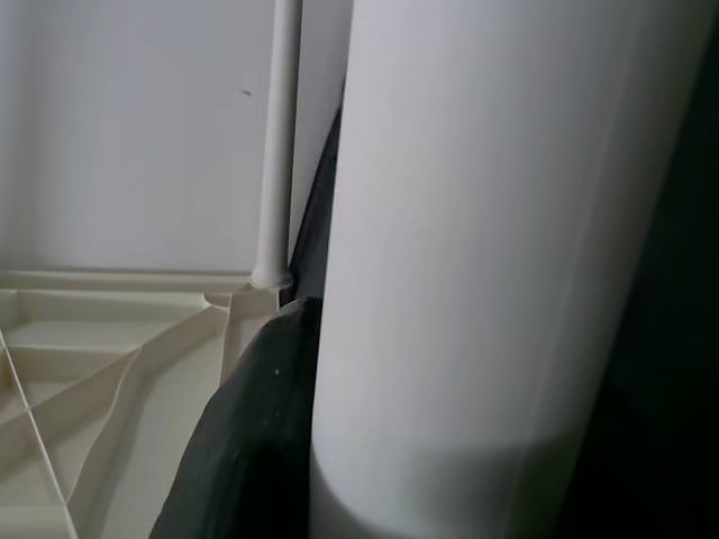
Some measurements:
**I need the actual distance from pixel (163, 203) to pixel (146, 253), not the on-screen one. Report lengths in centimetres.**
5.8 centimetres

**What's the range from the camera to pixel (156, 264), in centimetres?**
50.0 centimetres

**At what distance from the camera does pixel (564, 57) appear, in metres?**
0.053 metres

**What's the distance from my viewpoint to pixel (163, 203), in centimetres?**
49.1 centimetres

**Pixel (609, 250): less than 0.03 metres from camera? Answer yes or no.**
no

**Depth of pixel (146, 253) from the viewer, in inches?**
19.6 inches

